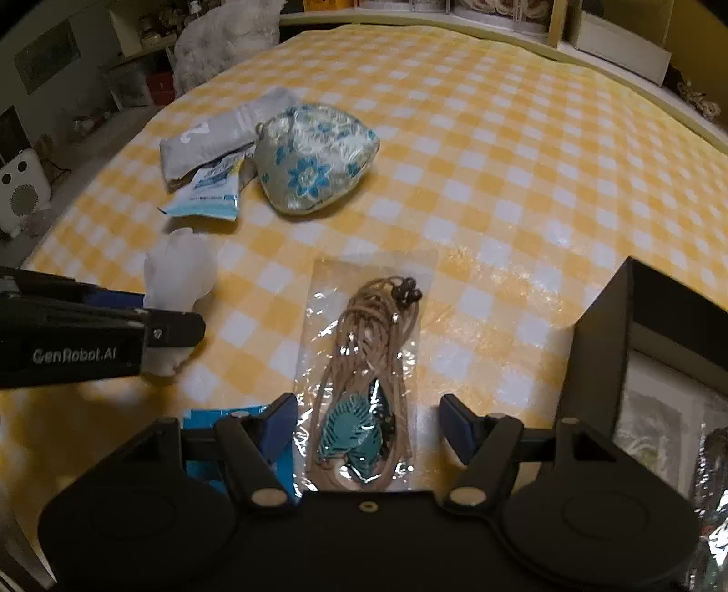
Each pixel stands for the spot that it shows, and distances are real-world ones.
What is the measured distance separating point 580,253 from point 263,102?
0.986 feet

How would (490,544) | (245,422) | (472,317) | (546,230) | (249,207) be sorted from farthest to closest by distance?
(249,207), (546,230), (472,317), (245,422), (490,544)

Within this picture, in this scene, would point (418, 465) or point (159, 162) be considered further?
point (159, 162)

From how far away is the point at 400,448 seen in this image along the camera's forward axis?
0.155 metres

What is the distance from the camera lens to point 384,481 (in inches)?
5.48

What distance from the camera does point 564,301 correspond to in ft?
0.624

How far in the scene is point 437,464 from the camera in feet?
0.508

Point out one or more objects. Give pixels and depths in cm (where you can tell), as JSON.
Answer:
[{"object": "blue card", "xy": [200, 417]}, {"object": "flowered pouch", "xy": [314, 160], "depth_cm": 20.5}, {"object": "black box", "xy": [637, 328], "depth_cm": 15.4}, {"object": "yellow checked cloth", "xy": [501, 160], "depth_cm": 24.1}, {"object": "white sachet", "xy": [207, 194], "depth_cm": 21.7}, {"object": "grey pack", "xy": [214, 137], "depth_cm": 24.4}]

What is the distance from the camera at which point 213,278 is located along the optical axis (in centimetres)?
17.3

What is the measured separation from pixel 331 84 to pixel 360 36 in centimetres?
18.9

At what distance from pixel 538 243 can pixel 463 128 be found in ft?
0.435

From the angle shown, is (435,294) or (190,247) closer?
(190,247)

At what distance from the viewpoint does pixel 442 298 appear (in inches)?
7.72

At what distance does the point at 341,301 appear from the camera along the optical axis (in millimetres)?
198

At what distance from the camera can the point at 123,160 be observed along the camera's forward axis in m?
0.275

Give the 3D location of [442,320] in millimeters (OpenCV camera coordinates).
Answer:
(41, 2, 190)

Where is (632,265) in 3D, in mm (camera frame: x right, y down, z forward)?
(126, -25, 127)
